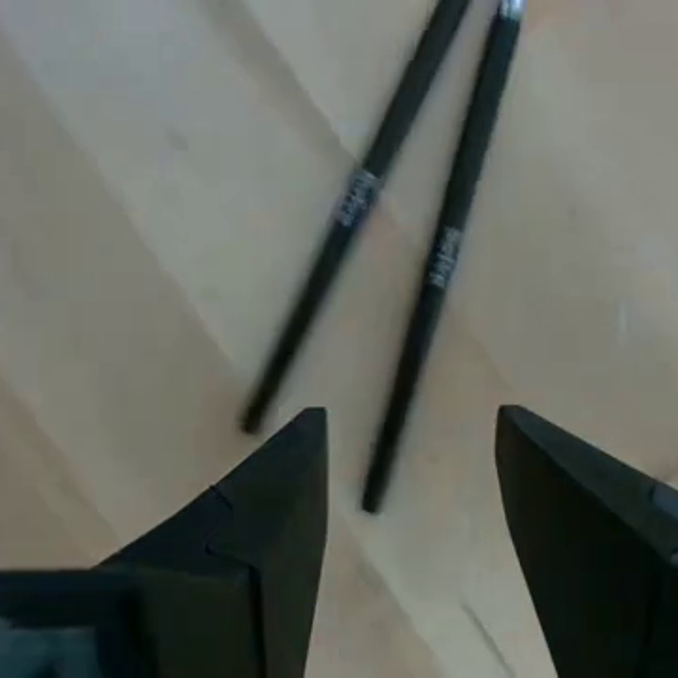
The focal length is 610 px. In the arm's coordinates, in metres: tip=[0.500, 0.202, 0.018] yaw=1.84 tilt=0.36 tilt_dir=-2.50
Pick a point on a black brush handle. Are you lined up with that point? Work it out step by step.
Black brush handle: pixel (420, 336)
Spot straight below the gripper: (428, 422)
Offset right in the image ~ -0.002 m
Offset up in the image ~ 0.017 m
Image right, in the arm's axes = (cos(yaw), sin(yaw)) = (cos(1.84), sin(1.84)) = (-0.266, 0.964)
Image up, in the arm's axes = (-sin(yaw), cos(yaw)) = (-0.964, -0.266)
Move = offset right * image right + offset up * image up = -0.002 * (-0.266, 0.964) + 0.017 * (-0.964, -0.266) = (-0.016, -0.006) m
Target = tip + move = (0.500, 0.202) + (-0.016, -0.006) = (0.484, 0.196) m
Distance to move = sqrt((-0.016)**2 + (-0.006)**2) = 0.017 m
Lined up (within 0.02 m)? 0.017 < 0.02, so yes
